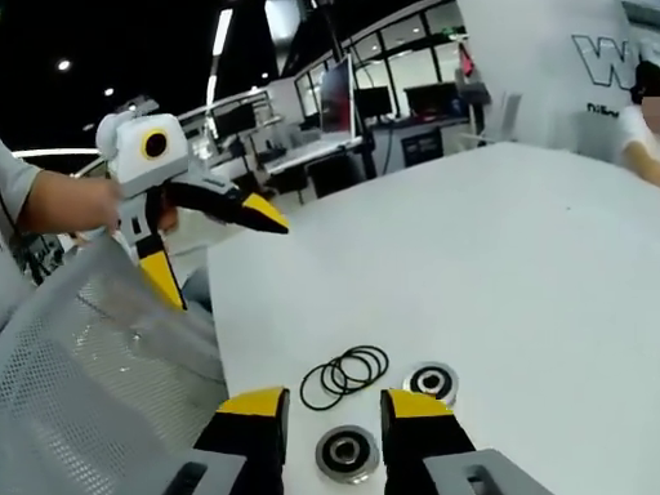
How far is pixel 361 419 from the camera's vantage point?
0.18 metres

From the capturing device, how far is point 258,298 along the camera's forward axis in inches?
13.89

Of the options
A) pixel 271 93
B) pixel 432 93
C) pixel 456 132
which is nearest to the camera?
pixel 456 132

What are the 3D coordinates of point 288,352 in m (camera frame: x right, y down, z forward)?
(-0.042, 0.104, 0.255)

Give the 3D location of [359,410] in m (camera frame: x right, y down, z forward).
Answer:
(0.022, 0.126, 0.183)

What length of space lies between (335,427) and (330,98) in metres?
0.86

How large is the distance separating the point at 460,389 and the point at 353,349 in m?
0.10

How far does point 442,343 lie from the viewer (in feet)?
0.71

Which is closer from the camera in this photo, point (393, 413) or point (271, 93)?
point (393, 413)

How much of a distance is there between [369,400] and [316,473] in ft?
0.24

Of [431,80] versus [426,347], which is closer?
[426,347]

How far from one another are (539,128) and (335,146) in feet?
5.46

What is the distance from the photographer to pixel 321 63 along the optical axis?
3.56 m

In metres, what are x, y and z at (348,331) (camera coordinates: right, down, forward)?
(0.018, 0.084, 0.262)

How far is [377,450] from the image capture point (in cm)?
14.0

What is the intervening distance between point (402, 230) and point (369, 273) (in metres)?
0.12

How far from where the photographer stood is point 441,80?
8.376 ft

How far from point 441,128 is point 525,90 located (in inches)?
29.75

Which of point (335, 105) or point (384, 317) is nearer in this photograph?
point (384, 317)

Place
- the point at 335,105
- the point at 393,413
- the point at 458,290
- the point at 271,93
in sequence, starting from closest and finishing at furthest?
the point at 393,413
the point at 458,290
the point at 335,105
the point at 271,93

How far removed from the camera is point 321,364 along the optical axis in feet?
0.77

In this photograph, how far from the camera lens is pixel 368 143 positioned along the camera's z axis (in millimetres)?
759

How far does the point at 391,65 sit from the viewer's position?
9.995ft
